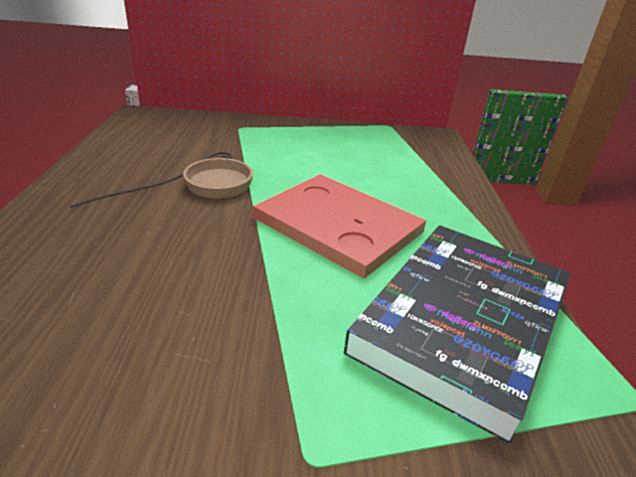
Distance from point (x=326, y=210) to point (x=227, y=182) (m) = 0.168
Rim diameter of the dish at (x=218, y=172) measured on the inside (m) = 0.090
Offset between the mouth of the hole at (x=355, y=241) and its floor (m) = 0.005
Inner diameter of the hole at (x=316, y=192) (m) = 0.035
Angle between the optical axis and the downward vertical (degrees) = 56
